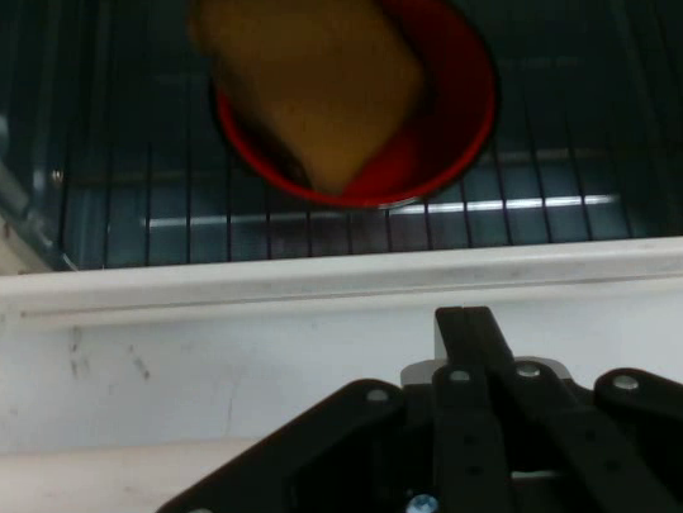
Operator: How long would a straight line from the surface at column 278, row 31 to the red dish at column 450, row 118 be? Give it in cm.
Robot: 11.0 centimeters
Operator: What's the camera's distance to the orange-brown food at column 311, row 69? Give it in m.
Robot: 0.416 meters
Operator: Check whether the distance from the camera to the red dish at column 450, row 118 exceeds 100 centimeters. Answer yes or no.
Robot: No
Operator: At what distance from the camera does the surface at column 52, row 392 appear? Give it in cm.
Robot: 42.4 centimeters
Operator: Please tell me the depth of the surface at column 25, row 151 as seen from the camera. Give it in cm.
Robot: 38.9 centimeters
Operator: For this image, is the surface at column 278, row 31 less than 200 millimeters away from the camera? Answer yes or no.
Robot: No
